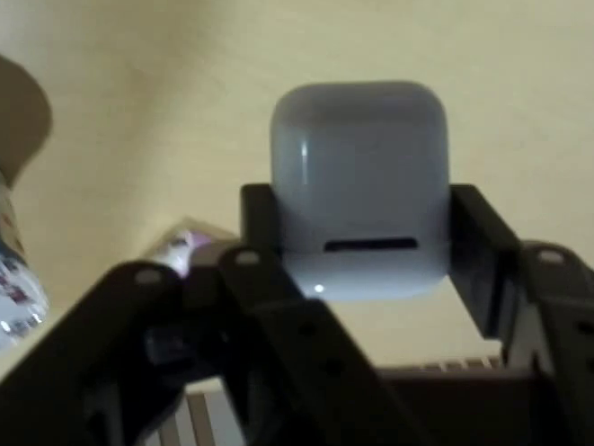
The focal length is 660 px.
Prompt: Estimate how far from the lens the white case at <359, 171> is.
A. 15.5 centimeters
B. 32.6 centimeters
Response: A

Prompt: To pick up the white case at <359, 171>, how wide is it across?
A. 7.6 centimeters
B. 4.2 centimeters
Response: B

